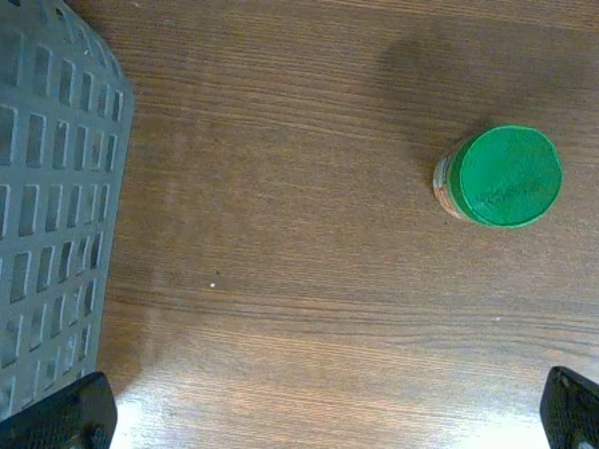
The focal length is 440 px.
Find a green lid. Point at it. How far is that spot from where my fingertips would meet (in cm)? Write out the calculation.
Where the fingertips would meet: pixel (328, 395), depth ≈ 9.5 cm
Green lid: pixel (507, 169), depth ≈ 27.7 cm
Ahead = object depth − fingertip depth = 27.7 − 9.5 = 18.2 cm
Right of the fingertips ≈ 11.3 cm
Down from the fingertips ≈ -8.0 cm
Total distance = √(ahead² + right² + down²) = √(18.2² + 11.3² + (-8.0)²) = 22.9 cm
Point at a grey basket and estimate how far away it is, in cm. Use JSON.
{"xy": [19, 98], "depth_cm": 20.9}
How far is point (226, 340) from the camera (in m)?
0.378
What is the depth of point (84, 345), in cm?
35.4
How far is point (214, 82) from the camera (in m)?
0.356
